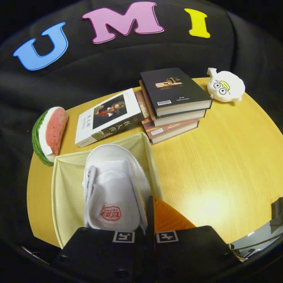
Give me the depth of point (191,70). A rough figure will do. 65 cm
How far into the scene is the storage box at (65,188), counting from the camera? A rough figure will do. 23 cm
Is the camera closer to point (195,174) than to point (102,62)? Yes
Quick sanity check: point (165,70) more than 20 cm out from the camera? Yes
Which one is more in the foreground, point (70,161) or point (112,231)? Point (112,231)
